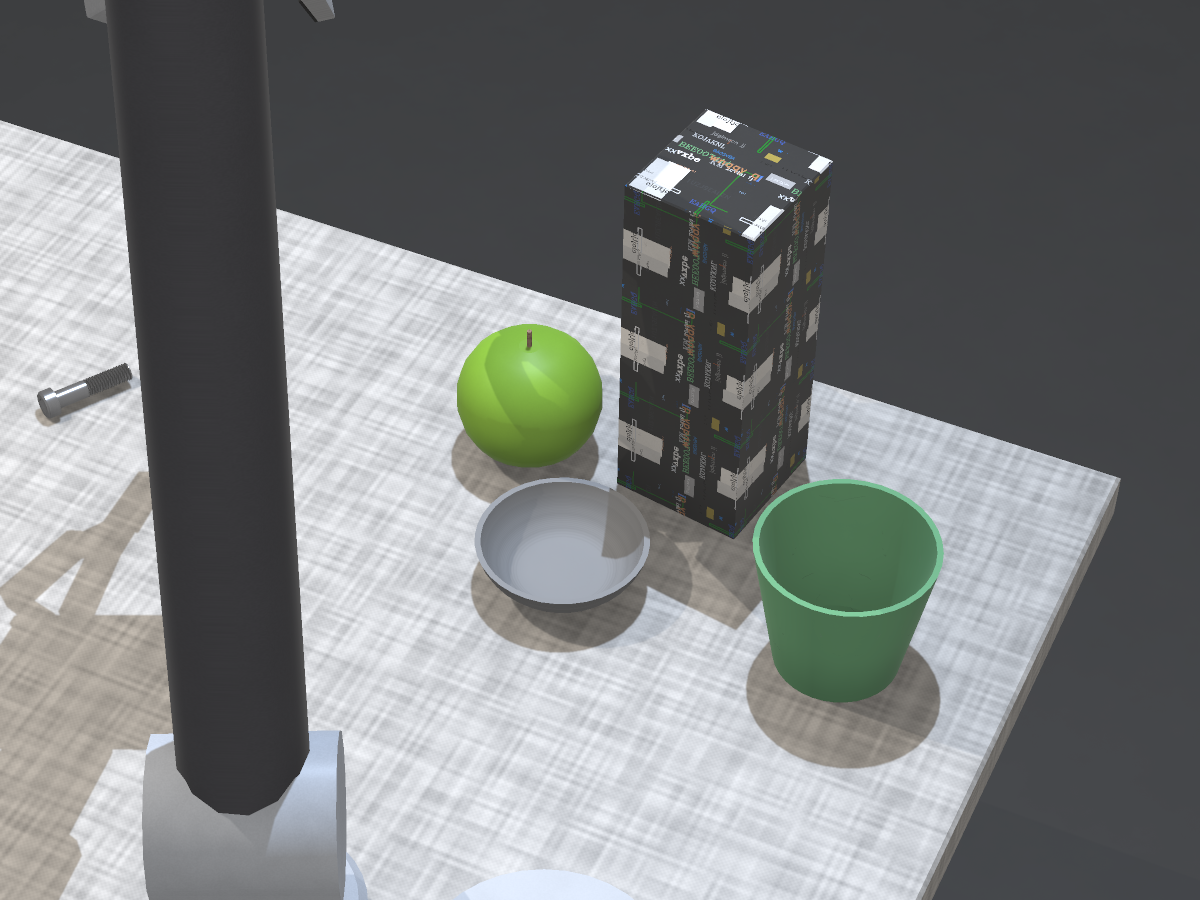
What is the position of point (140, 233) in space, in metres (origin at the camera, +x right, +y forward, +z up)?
(-0.166, 1.000, 0.078)

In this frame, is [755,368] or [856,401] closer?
[755,368]

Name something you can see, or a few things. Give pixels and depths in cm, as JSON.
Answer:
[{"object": "bolt", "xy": [81, 390], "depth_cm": 147.3}, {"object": "cup", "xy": [845, 571], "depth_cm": 136.6}]

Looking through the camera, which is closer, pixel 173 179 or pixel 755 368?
pixel 173 179

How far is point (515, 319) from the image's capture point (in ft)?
5.037

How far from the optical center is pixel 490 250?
103.52 inches

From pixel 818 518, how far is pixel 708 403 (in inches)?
3.11

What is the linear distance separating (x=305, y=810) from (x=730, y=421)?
0.337 metres

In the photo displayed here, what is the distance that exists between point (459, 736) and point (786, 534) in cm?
18.6

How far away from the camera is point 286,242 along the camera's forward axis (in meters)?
1.580

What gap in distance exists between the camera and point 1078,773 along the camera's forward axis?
2.181 m

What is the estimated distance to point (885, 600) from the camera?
1.363m

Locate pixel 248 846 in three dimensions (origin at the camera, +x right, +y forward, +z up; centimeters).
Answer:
(-14.4, 113.0, -16.2)

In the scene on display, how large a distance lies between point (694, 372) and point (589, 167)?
1.389 m

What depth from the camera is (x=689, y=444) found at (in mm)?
1390

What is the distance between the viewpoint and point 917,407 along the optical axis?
2481 mm

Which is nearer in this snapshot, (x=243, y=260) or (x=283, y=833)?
(x=243, y=260)

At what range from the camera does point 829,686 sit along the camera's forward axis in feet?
4.354
